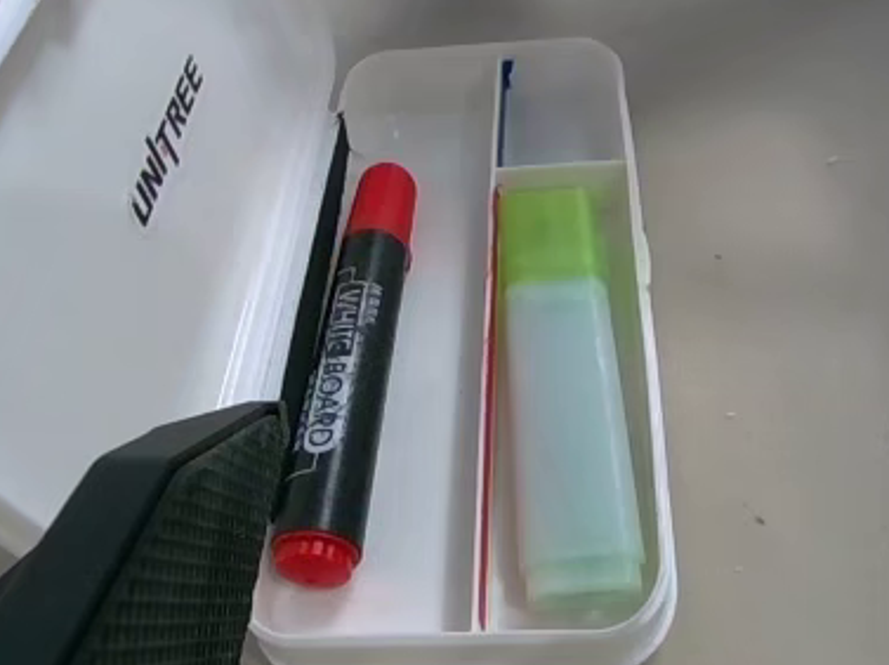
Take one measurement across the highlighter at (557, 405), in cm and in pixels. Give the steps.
Real size ≈ 2.6 cm
Endpoints: (508, 411), (623, 399)
Size in pixels = √((623 − 508)² + (411 − 399)²) = 116 px
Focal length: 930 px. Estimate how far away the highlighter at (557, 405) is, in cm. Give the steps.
Distance = focal length × real size ÷ size in pixels = 930 × 2.6 ÷ 116 = 20.8 cm
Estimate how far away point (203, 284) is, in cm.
19.1
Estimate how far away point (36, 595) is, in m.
0.06
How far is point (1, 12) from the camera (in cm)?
14.2
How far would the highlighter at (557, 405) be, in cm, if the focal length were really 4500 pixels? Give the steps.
Distance = focal length × real size ÷ size in pixels = 4500 × 2.6 ÷ 116 = 100.9 cm
